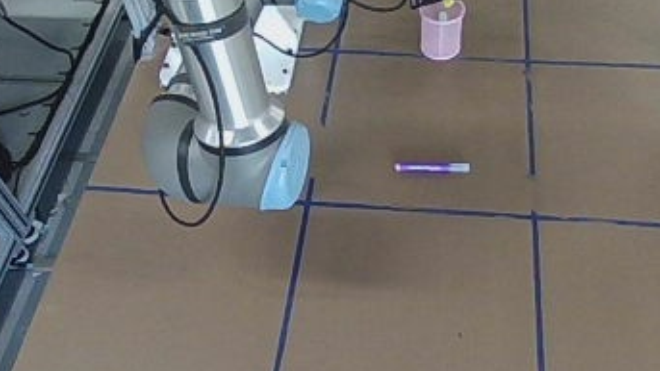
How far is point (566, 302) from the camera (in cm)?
114.6
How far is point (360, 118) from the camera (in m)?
1.378
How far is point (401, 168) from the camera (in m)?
1.296
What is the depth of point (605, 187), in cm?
127.9
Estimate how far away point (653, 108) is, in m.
1.393
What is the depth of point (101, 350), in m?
1.093
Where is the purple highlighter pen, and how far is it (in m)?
(405, 166), 1.293 m
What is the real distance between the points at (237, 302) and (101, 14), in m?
1.945
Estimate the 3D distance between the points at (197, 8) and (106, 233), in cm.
60.2
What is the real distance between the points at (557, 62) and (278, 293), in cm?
75.6
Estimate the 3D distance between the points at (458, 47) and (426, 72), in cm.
9.7
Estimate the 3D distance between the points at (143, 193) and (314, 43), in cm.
48.8
